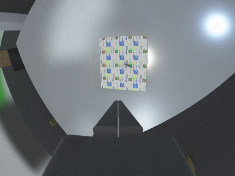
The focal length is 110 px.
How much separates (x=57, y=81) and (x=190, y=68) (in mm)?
690

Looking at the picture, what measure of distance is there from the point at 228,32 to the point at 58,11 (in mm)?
878

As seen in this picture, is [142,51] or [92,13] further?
[92,13]

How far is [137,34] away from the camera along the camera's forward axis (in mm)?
400

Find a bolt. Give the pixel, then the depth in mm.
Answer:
(126, 64), 378 mm

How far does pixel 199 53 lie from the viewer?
13.43 inches

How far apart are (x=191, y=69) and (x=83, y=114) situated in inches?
23.20

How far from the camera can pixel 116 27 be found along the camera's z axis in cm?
41.3

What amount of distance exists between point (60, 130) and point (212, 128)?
122.17 inches

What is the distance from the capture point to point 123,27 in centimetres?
40.6

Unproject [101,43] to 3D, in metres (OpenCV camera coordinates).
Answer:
(-0.060, -0.167, 0.392)

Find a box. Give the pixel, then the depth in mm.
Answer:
[116,58], 392 mm

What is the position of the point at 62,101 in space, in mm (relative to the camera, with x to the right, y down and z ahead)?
(-344, 82, 631)

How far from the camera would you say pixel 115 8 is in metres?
0.389

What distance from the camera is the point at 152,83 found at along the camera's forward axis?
0.438 metres

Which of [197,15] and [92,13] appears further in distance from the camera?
[92,13]

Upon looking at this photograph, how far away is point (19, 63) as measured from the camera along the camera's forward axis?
1237 millimetres

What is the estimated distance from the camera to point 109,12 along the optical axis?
1.317ft
